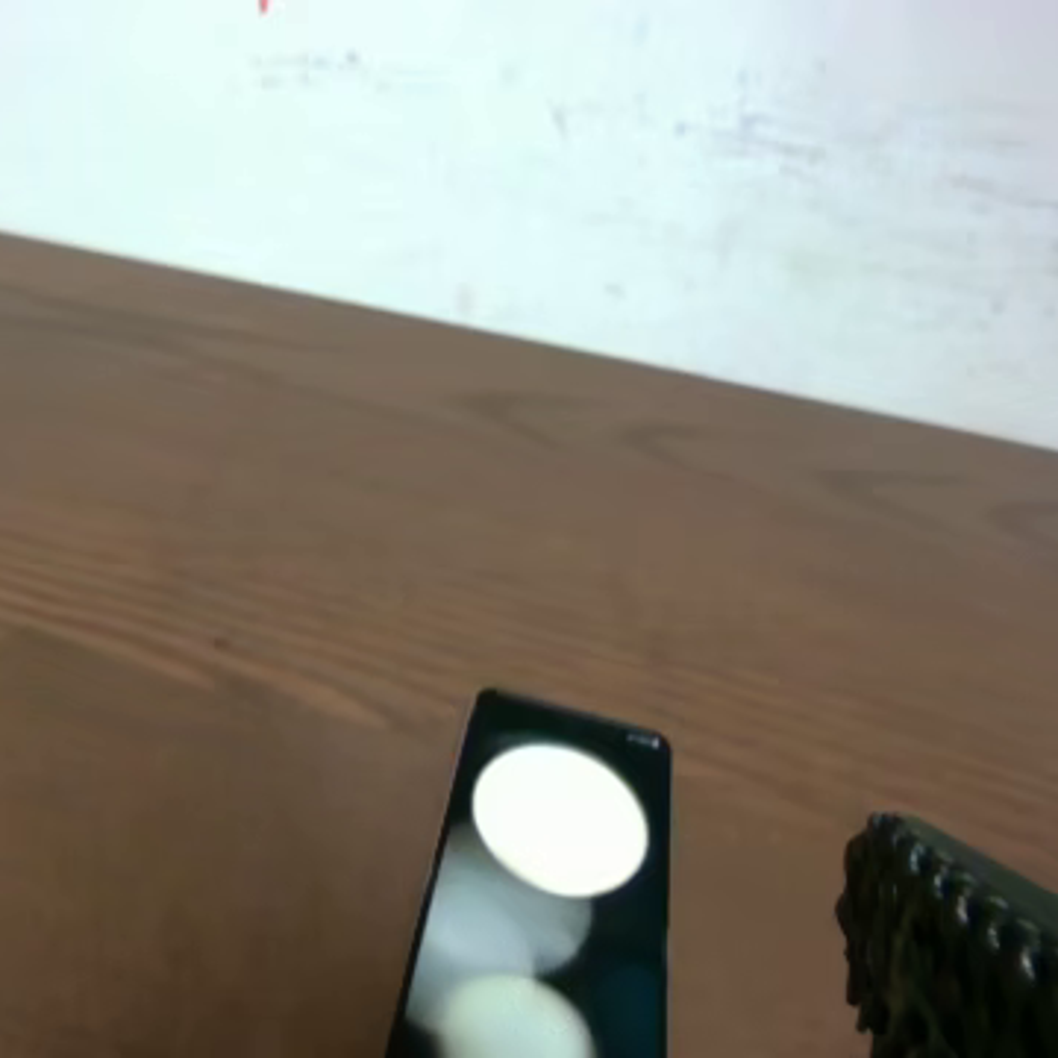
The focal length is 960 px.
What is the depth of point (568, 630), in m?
0.382
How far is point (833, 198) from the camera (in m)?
0.537
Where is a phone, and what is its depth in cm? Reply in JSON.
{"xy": [542, 924], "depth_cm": 26.7}
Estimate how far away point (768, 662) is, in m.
0.384
